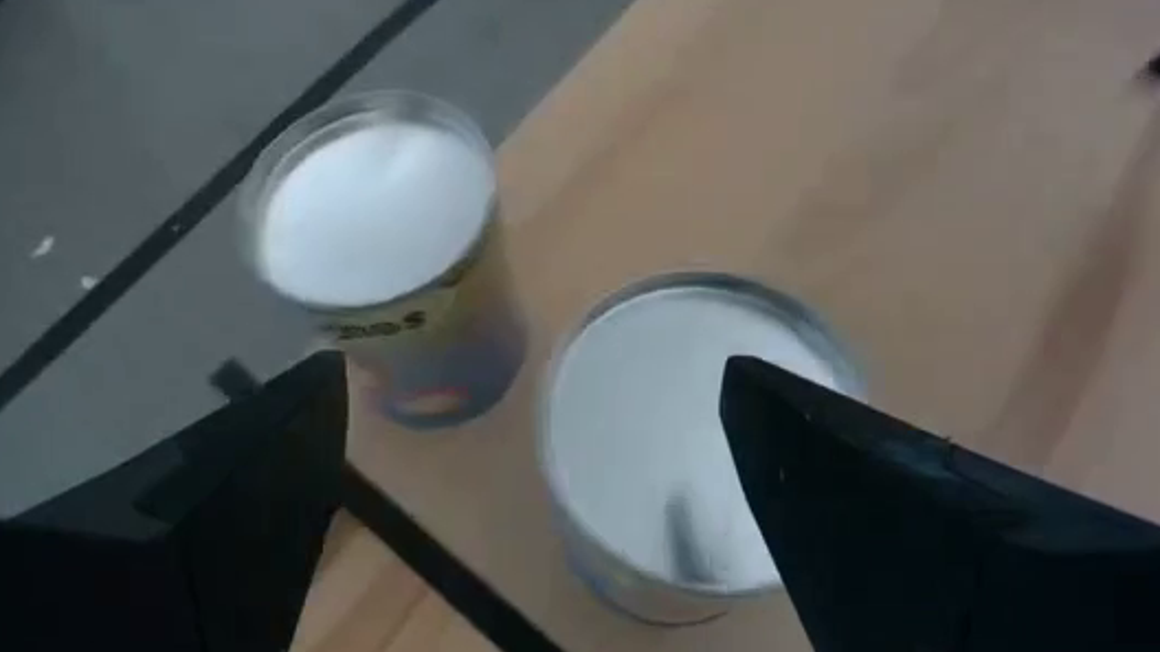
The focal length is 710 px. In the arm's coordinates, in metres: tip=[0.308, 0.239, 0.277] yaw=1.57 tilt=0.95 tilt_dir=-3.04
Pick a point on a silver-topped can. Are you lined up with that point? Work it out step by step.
Silver-topped can: pixel (690, 429)
Spot straight below the gripper: (566, 474)
Offset right in the picture ≈ 0.025 m
Offset up in the picture ≈ 0.008 m
Picture right, in the arm's axes = (cos(yaw), sin(yaw)) = (cos(1.57), sin(1.57)) = (0.001, 1.000)
Picture up, in the arm's axes = (-sin(yaw), cos(yaw)) = (-1.000, 0.001)
Move = offset right * picture right + offset up * picture up = 0.025 * (0.001, 1.000) + 0.008 * (-1.000, 0.001) = (-0.008, 0.025) m
Target = tip + move = (0.308, 0.239) + (-0.008, 0.025) = (0.300, 0.264) m
Length of the move = sqrt((-0.008)^2 + 0.025^2) = 0.026 m
Lined up (within 0.02 m)? 0.026 >= 0.02, so no
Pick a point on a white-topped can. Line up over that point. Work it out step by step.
White-topped can: pixel (376, 220)
Spot straight below the gripper: (566, 474)
Offset right in the picture ≈ -0.043 m
Offset up in the picture ≈ 0.065 m
Picture right, in the arm's axes = (cos(yaw), sin(yaw)) = (cos(1.57), sin(1.57)) = (0.001, 1.000)
Picture up, in the arm's axes = (-sin(yaw), cos(yaw)) = (-1.000, 0.001)
Move = offset right * picture right + offset up * picture up = -0.043 * (0.001, 1.000) + 0.065 * (-1.000, 0.001) = (-0.065, -0.043) m
Target = tip + move = (0.308, 0.239) + (-0.065, -0.043) = (0.243, 0.196) m
Length of the move = sqrt((-0.065)^2 + (-0.043)^2) = 0.078 m
Lined up before moving (within 0.02 m)? 0.078 >= 0.02, so no
